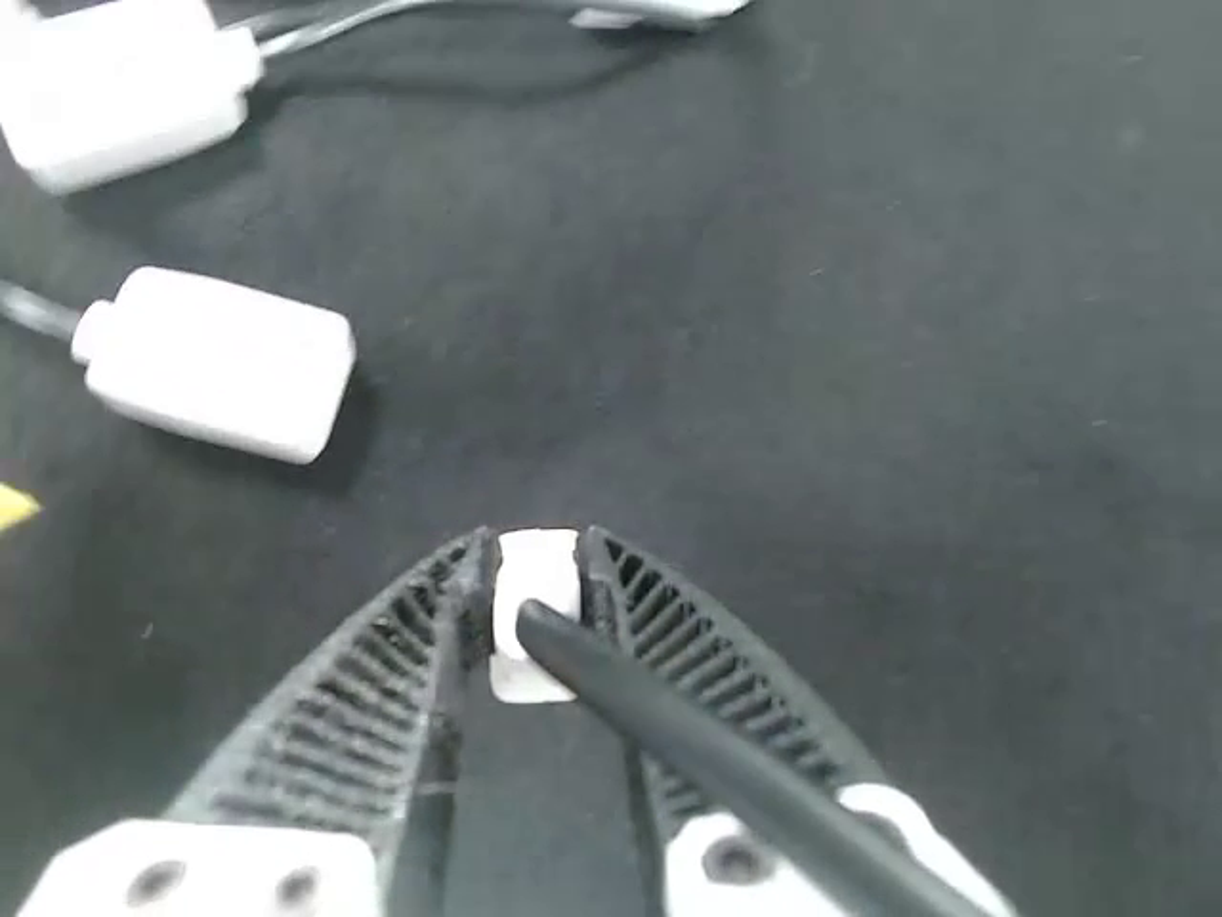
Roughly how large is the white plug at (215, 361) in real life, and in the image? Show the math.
Actual size: about 5.7 cm
Opposite edges: (79, 324), (340, 395)
Size in pixels = sqrt((340 - 79)^2 + (395 - 324)^2) = 270 px
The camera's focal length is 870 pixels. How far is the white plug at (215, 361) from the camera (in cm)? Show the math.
Distance = focal length * actual size / size in pixels = 870 * 5.7 / 270 = 18.4 cm
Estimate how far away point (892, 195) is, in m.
0.241
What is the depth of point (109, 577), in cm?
19.3
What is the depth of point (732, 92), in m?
0.244
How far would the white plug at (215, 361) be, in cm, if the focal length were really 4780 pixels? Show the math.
Distance = focal length * actual size / size in pixels = 4780 * 5.7 / 270 = 100.9 cm
